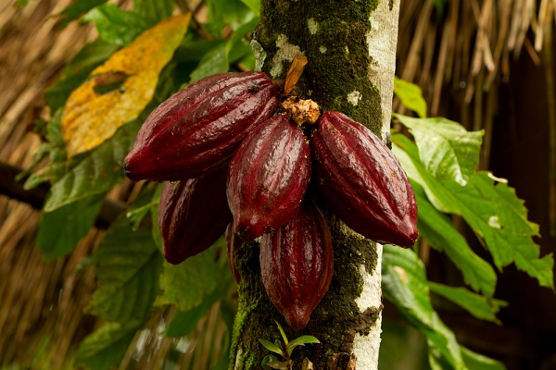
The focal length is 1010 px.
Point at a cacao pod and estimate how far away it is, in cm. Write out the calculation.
Position in the image: (200, 126)
Opposite edges: (126, 174), (271, 81)
Apparent size = sqrt((271 - 126)^2 + (174 - 81)^2) = 172 px
Real size: about 15.8 cm
Distance = focal length * real size / apparent size = 1010 * 15.8 / 172 = 92.8 cm
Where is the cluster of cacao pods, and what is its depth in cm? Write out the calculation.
Position in the image: (269, 183)
Opposite edges: (138, 133), (413, 239)
Apparent size = sqrt((413 - 138)^2 + (239 - 133)^2) = 295 px
Real size: about 26.8 cm
Distance = focal length * real size / apparent size = 1010 * 26.8 / 295 = 91.8 cm
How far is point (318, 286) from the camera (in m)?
0.918
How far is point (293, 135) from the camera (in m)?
0.922
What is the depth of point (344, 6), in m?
1.013
